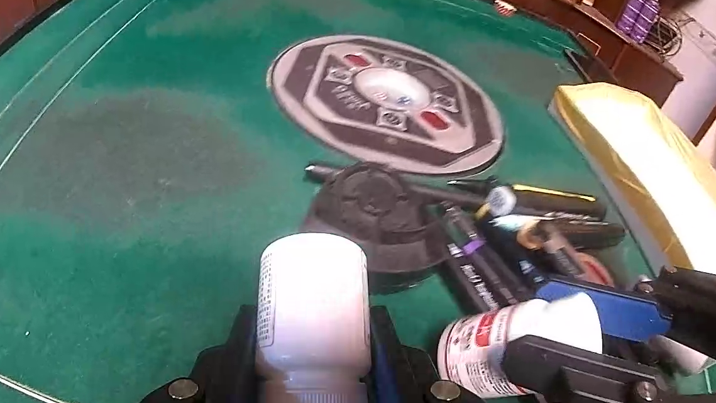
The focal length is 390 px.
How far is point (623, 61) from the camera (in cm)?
101.5
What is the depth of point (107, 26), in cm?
32.1
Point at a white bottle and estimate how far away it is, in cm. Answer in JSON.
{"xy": [314, 358], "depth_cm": 9.2}
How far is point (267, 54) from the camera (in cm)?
30.7
